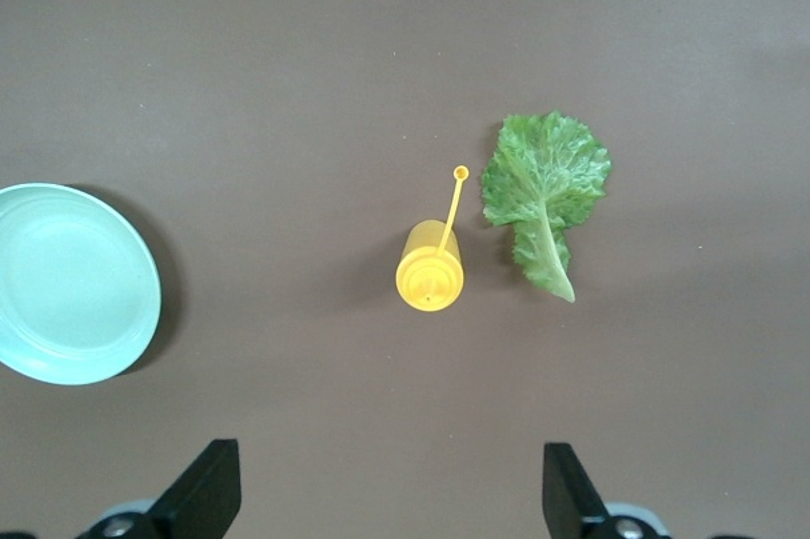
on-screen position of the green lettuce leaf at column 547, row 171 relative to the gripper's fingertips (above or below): above
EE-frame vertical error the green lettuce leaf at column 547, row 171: up: 10.9 cm
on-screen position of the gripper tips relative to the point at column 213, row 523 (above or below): above
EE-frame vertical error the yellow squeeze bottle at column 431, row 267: up: 3.7 cm
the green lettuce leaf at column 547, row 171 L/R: right
